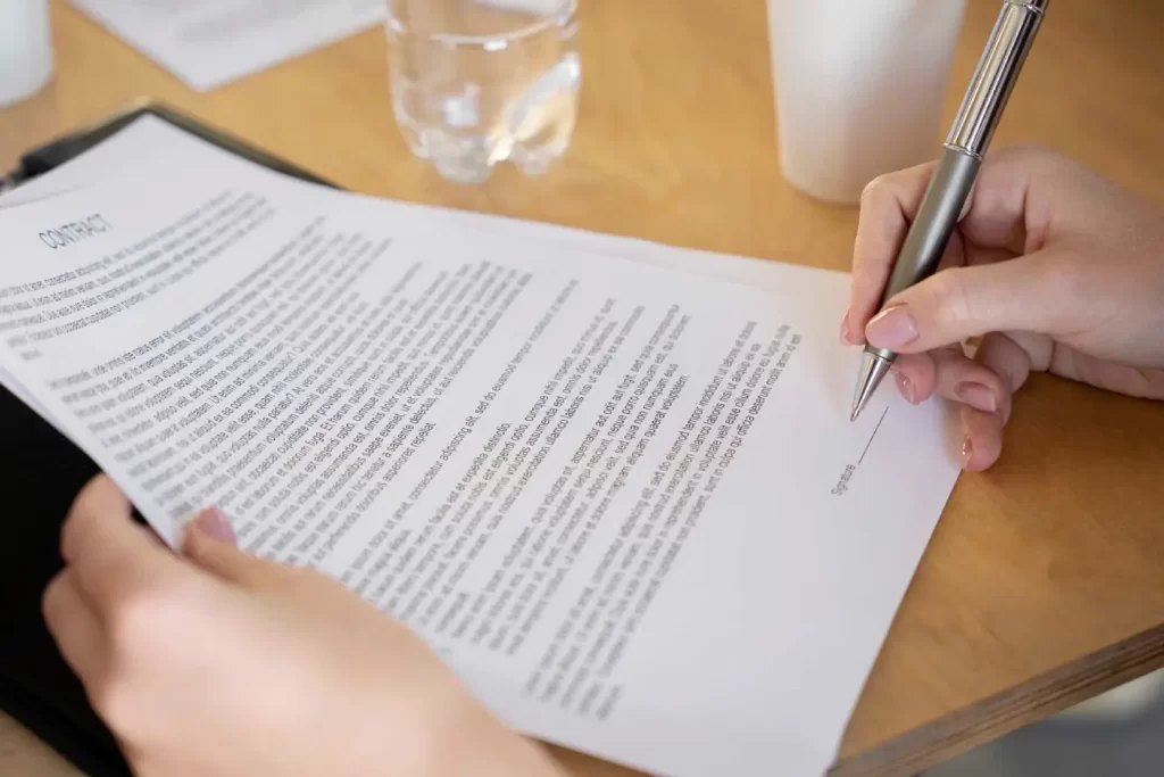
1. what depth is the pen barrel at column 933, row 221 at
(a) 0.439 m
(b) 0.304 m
(a) 0.439 m
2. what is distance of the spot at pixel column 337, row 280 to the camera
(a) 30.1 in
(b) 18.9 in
(b) 18.9 in
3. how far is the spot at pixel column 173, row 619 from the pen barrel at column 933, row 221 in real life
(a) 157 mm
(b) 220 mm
(b) 220 mm
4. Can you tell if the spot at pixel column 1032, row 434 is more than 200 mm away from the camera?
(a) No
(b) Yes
(b) Yes
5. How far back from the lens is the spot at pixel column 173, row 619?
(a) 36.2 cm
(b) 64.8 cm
(a) 36.2 cm
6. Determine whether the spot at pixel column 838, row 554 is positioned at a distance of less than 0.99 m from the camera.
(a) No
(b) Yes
(b) Yes
